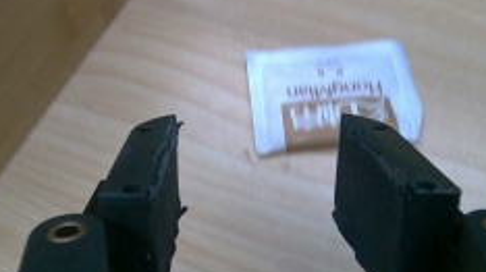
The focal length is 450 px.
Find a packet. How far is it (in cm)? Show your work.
Pixel: (333, 94)
Edges: (249, 104), (417, 88)
Apparent size = √((417 - 249)² + (104 - 88)²) = 169 px
True size ≈ 6.9 cm
Depth = focal length × true size / apparent size = 450 × 6.9 / 169 = 18.4 cm
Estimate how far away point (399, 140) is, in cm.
8.6
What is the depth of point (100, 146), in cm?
18.7
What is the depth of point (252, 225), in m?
0.166
